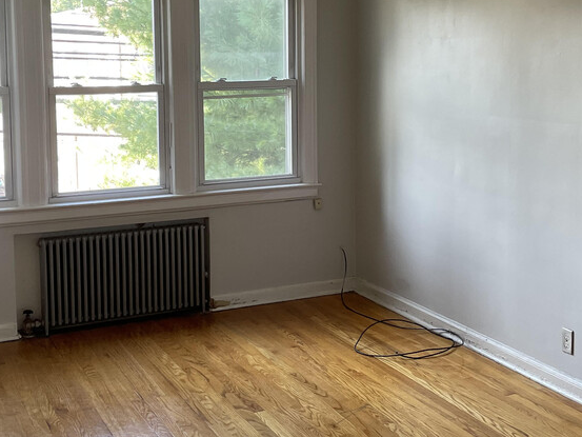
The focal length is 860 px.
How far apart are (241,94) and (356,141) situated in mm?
834

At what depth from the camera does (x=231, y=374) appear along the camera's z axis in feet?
14.0

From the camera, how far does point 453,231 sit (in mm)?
4709

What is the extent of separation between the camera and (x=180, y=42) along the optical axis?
492 cm

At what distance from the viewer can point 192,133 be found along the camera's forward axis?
5067 millimetres

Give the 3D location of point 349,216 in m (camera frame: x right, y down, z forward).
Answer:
(0.38, -0.02, 5.63)

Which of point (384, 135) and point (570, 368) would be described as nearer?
point (570, 368)

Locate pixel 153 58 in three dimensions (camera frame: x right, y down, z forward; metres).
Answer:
(-0.82, -0.94, 4.98)

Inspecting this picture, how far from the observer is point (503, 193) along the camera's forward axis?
4.29 metres

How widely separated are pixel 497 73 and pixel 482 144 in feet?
1.26

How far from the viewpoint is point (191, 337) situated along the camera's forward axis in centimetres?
480

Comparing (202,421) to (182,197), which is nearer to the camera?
(202,421)

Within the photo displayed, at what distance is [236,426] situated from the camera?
3.69 metres

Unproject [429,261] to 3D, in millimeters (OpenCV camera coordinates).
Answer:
(791, 240, 4949)

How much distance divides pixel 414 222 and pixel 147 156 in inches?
63.7

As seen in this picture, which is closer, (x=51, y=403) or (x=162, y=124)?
(x=51, y=403)

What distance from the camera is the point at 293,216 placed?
5436 millimetres

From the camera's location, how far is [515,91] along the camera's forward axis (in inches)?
162

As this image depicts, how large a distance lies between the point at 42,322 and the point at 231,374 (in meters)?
1.23

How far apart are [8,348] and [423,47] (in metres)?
2.79

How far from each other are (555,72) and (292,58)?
1.93 metres

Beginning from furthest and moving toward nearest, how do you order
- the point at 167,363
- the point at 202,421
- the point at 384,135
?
the point at 384,135, the point at 167,363, the point at 202,421

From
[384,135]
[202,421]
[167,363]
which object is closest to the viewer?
[202,421]
